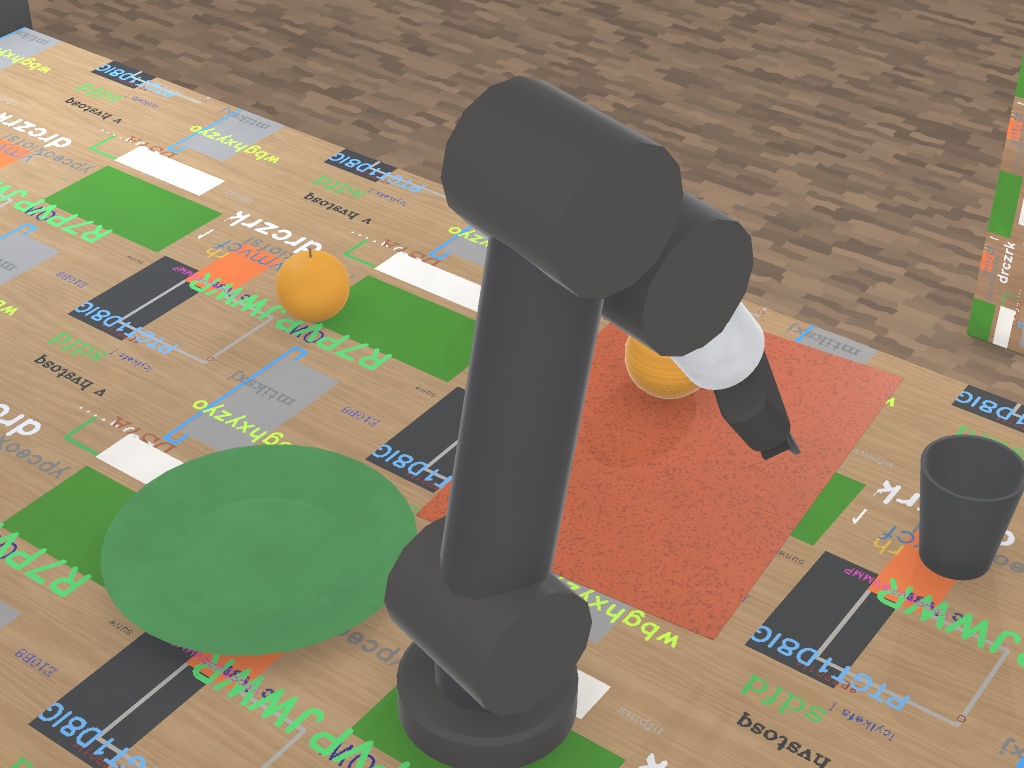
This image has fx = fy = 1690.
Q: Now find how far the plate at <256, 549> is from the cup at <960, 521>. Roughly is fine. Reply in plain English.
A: A straight line from the cup at <960, 521> to the plate at <256, 549> would be 0.6 m long.
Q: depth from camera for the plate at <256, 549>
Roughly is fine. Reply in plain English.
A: The plate at <256, 549> lies at roughly 1.4 m from the camera.
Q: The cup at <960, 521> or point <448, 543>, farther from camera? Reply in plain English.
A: Of the cup at <960, 521> and point <448, 543>, the one with the larger depth is the cup at <960, 521>.
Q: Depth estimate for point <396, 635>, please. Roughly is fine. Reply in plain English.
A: The estimated depth of point <396, 635> from the camera is 1.3 m.
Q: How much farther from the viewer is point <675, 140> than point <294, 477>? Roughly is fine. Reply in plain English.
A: The difference in camera distance, point <675, 140> minus point <294, 477>, is 1.9 m.
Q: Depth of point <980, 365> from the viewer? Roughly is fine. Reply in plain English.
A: The estimated depth of point <980, 365> from the camera is 2.7 m.
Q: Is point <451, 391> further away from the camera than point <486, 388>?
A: yes
